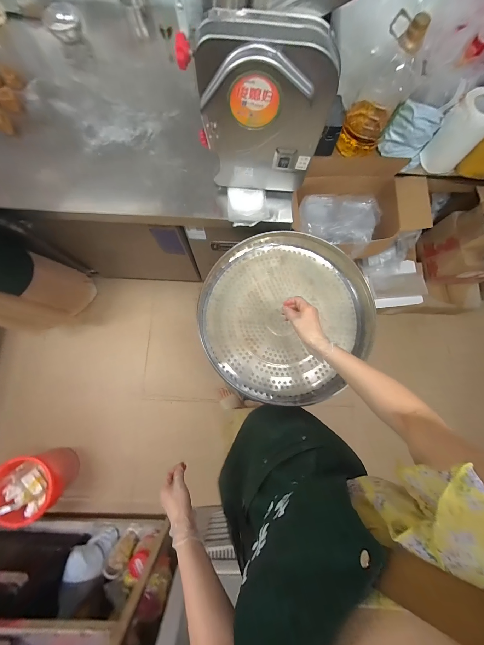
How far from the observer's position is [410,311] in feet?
4.56

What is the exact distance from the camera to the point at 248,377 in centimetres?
73.8

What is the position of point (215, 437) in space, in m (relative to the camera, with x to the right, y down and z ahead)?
(-0.143, 0.625, 1.311)

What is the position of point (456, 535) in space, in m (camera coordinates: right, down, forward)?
(0.147, 0.146, 0.166)

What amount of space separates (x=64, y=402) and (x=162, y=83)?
1767 millimetres

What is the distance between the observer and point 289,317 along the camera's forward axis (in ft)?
1.85

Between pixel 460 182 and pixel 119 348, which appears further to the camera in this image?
pixel 119 348

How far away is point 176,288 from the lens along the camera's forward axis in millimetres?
1500

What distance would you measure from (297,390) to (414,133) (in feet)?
3.08

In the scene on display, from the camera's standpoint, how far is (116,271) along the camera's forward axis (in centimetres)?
143.2

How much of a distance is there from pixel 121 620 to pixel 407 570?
0.97 meters

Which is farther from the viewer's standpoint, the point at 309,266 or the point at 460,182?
the point at 460,182

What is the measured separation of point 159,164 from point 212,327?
1.765 ft

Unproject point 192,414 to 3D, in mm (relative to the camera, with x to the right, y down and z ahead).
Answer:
(-278, 520, 1365)

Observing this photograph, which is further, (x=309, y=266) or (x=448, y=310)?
(x=448, y=310)

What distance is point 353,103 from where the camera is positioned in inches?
32.14

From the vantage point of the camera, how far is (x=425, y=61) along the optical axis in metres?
0.82

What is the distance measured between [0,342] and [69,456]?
745 mm

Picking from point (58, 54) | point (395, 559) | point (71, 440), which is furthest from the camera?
point (71, 440)

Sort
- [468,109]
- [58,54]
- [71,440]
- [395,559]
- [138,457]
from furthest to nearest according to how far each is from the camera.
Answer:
1. [71,440]
2. [138,457]
3. [58,54]
4. [468,109]
5. [395,559]

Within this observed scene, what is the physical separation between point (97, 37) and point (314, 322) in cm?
125.0

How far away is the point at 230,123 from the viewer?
1.641 feet

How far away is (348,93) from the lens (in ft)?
2.66
